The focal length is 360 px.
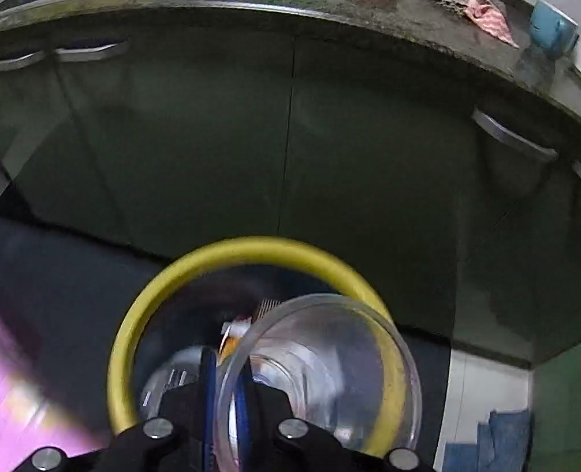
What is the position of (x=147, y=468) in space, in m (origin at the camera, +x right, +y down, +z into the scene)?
(-0.028, 0.048, 0.058)

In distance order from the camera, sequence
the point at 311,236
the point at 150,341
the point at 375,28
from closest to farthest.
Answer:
the point at 150,341
the point at 375,28
the point at 311,236

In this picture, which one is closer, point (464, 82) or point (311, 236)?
point (464, 82)

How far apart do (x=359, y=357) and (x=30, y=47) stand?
68.8cm

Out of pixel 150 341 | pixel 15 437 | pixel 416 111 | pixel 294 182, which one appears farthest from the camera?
pixel 294 182

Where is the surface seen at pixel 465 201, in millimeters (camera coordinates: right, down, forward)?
(298, -64, 550)

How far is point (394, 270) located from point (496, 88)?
46.9 cm

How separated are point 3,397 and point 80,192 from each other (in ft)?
2.537

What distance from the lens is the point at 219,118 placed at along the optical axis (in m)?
0.542

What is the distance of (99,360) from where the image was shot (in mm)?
821

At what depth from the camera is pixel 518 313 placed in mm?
748

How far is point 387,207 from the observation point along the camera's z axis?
24.33 inches

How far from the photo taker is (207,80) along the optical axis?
48.5 cm

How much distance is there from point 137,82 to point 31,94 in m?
0.276

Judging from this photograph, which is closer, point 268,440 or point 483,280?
point 268,440

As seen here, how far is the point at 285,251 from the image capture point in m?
0.294

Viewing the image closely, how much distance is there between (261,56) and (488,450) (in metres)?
1.099

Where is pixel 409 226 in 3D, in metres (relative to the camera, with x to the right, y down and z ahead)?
(0.223, -0.021, 0.639)

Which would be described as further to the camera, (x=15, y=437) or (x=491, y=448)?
(x=491, y=448)

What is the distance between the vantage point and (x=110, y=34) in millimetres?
429

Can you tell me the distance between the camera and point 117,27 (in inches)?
16.43

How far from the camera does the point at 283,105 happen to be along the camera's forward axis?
1.633ft

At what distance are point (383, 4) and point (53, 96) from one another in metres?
0.600
